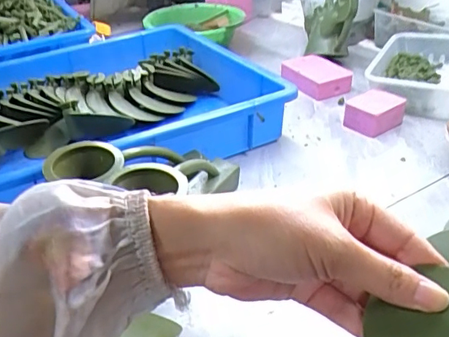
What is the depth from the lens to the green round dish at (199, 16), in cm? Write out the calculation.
Edge pixels: (145, 15), (233, 35)
Actual size across the view ≈ 17.8 cm
Size in pixels = √((233 - 145)² + (35 - 15)²) = 90 px
Focal length ≈ 480 px
Depth = focal length × actual size / size in pixels = 480 × 17.8 / 90 = 94.9 cm
